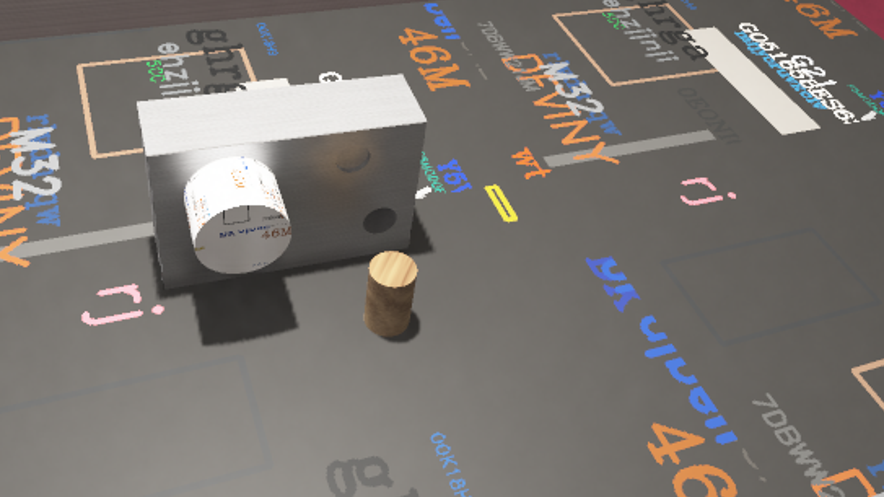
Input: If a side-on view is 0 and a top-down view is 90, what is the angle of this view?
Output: 46 degrees
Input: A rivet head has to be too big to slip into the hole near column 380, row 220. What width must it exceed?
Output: 1.9 cm
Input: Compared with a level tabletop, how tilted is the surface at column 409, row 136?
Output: 90 degrees
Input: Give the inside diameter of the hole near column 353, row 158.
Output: 1.8 cm
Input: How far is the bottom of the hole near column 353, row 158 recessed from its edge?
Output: 0.3 cm
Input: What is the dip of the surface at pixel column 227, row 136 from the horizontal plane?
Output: 1 degree
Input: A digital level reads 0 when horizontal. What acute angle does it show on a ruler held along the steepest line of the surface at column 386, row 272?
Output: 0 degrees
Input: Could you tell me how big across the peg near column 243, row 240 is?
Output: 4.5 cm
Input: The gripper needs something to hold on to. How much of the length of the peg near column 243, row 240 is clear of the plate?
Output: 3.4 cm
